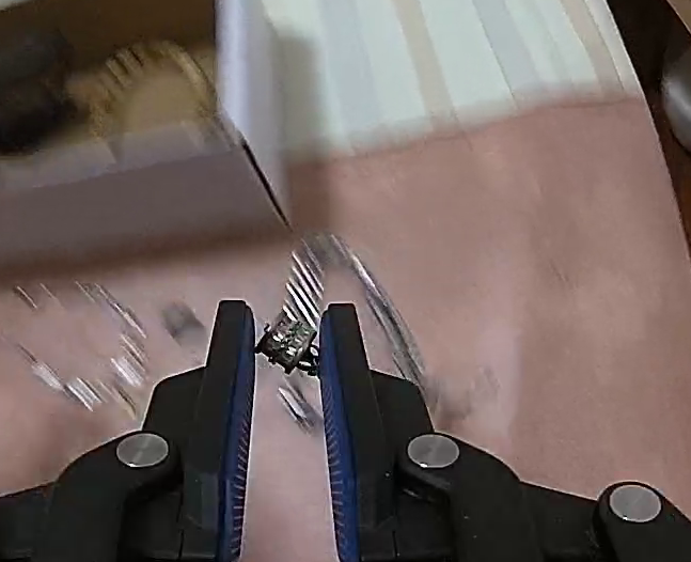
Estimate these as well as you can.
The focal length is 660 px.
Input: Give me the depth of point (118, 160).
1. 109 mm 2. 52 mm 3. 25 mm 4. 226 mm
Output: 4
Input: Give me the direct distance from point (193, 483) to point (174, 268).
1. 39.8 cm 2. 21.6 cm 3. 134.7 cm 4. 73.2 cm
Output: 2
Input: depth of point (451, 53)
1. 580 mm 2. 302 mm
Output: 2
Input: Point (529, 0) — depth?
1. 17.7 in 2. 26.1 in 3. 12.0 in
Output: 3
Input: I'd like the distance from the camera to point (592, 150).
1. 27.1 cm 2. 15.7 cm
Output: 1
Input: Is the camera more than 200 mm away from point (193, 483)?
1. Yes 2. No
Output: 2
